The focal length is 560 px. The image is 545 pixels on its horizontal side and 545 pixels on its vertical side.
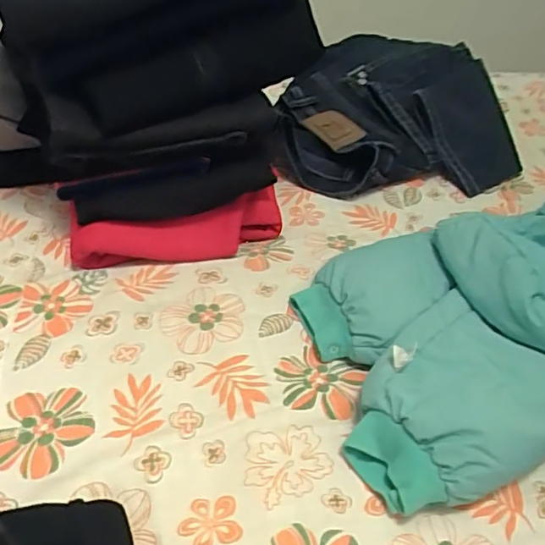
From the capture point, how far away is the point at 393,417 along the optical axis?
47.3cm

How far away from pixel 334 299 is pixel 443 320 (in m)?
0.109

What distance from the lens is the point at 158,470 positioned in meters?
0.473

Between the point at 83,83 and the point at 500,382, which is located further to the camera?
the point at 83,83

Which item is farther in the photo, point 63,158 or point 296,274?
point 296,274

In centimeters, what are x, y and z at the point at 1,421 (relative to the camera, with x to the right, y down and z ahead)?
(-23.9, 13.1, 49.5)

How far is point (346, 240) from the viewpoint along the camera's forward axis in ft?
2.239

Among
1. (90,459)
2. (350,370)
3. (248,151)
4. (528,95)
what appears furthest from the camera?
(528,95)

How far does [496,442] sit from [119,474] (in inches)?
12.21

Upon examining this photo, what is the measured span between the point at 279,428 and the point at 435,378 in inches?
5.77

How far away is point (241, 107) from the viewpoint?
60.1cm

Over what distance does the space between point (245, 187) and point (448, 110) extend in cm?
29.9

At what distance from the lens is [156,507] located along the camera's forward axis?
1.486 feet

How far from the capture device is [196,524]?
0.444 m

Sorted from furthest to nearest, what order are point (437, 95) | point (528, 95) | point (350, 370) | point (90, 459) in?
point (528, 95), point (437, 95), point (350, 370), point (90, 459)

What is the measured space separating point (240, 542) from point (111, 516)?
3.97 inches

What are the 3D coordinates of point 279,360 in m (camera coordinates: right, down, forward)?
(0.007, 0.087, 0.550)

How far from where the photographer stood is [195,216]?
637 mm

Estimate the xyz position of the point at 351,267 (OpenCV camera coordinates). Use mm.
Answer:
(86, -5, 608)

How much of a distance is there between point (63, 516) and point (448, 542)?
296 millimetres

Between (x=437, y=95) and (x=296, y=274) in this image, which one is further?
(x=437, y=95)

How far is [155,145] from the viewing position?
0.595 meters

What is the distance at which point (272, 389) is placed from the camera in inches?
20.91
